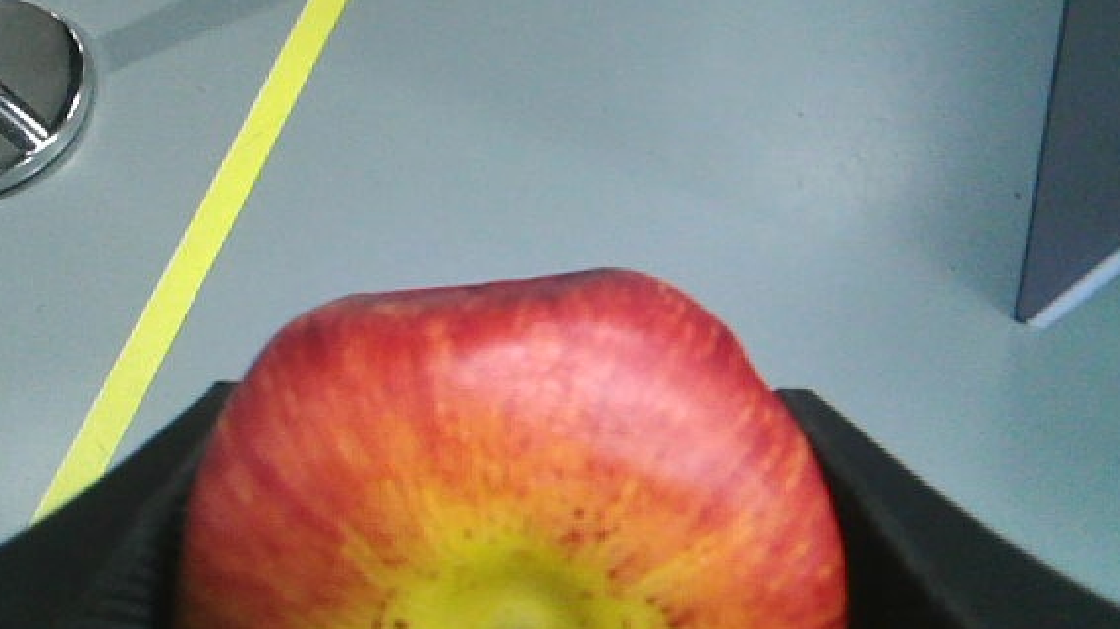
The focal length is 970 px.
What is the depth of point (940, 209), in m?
1.17
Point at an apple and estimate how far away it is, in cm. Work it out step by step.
Location: (513, 498)
Endpoints: (191, 492), (826, 492)
Size in pixels = 826 - 191 = 635 px
Actual size: about 6.1 cm
Distance = focal length * actual size / size in pixels = 970 * 6.1 / 635 = 9.3 cm
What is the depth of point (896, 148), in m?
1.21
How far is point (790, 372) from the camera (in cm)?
110.5
